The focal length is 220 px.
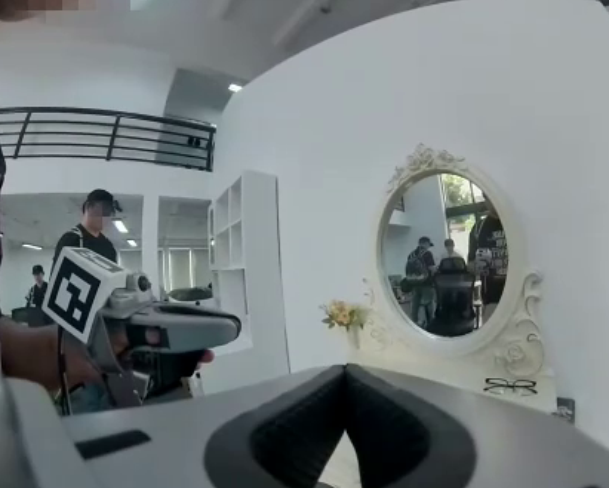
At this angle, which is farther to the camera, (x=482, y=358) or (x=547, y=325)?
(x=482, y=358)

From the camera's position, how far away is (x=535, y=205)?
1.272 ft

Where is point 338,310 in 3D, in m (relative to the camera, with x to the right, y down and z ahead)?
(0.137, 0.278, 0.897)

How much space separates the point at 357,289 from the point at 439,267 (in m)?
0.353

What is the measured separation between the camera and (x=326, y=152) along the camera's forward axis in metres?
1.081

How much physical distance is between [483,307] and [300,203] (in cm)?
101.0

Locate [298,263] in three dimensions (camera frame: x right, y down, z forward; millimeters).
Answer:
(-35, 107, 1258)

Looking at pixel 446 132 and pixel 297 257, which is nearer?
pixel 446 132

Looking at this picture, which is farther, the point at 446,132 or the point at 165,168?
the point at 165,168

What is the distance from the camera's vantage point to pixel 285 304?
1399 mm

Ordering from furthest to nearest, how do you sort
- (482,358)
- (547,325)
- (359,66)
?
(359,66) > (482,358) > (547,325)

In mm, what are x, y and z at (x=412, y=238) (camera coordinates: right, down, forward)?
(374, -24, 719)

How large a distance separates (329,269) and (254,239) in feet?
1.978

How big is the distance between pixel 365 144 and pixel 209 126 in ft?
12.111

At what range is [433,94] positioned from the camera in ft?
2.018

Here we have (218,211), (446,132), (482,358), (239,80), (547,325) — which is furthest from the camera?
(239,80)

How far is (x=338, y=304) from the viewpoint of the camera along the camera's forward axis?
911mm

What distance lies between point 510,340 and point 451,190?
481mm

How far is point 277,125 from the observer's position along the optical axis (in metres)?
1.539

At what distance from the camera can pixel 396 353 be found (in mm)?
724

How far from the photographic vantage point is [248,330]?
139.8 cm

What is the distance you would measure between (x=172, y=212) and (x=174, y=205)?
9.86 inches

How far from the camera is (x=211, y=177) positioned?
3.264 meters
